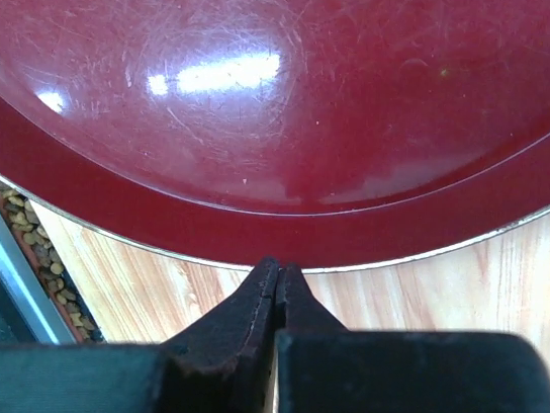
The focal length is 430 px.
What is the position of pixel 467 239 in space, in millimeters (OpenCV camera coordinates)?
(63, 11, 139)

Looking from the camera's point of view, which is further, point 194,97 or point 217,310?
point 194,97

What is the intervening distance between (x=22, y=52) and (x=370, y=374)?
0.169 metres

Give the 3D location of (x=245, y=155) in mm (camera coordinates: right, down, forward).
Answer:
(-11, -19, 162)

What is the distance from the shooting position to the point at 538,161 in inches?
5.42

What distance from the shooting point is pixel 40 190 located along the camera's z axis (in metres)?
0.158

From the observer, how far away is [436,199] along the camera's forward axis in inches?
6.03

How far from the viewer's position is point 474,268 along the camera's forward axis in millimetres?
175

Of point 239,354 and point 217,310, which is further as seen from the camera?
point 217,310

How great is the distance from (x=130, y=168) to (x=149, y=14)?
56 millimetres

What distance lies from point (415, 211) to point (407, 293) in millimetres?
49

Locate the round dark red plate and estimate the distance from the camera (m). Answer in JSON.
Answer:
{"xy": [296, 89], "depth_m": 0.148}

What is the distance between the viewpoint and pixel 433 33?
13.3 cm

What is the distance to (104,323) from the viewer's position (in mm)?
223

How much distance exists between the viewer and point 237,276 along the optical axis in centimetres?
19.6

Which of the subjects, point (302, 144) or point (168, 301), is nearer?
point (302, 144)

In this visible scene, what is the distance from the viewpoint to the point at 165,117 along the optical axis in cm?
15.9

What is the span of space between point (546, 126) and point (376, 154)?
0.056m
